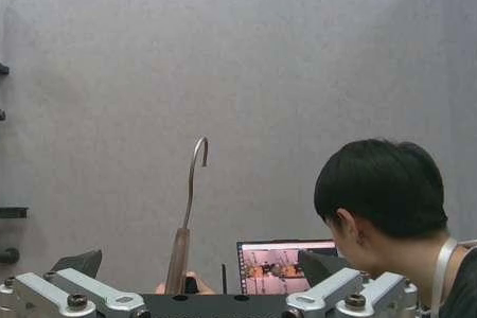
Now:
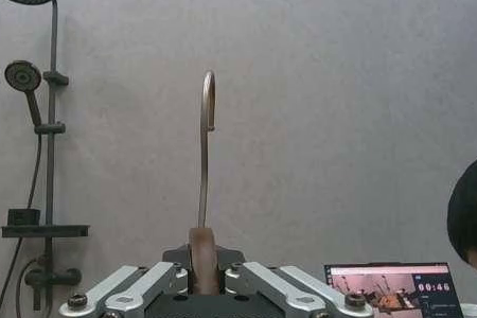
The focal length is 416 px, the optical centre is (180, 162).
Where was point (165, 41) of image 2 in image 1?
[103, 38]
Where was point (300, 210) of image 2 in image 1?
[220, 195]
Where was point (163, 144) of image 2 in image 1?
[99, 134]
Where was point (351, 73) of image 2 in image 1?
[267, 77]
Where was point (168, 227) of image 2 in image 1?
[102, 209]
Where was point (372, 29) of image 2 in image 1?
[286, 39]
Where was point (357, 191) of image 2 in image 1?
[268, 179]
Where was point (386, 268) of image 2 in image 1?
[287, 244]
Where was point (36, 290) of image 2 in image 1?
out of view
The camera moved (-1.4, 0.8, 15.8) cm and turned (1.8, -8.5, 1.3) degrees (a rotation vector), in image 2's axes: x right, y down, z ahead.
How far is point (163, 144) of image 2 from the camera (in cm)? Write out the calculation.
Match in image 1: (99, 134)
Lens distortion: small
Without the rotation = (99, 134) rotated by (-1.8, 8.5, -1.3) degrees = (161, 149)
Shift in y = 149 − 144 = 5 px, too small to triangulate
Estimated depth ≈ 146.9 cm
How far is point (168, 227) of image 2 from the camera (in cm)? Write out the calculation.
Match in image 1: (102, 209)
Lens distortion: small
Without the rotation = (102, 209) rotated by (-1.8, 8.5, -1.3) degrees = (166, 222)
Shift in y = 222 − 227 = -5 px, too small to triangulate
Estimated depth ≈ 142.7 cm
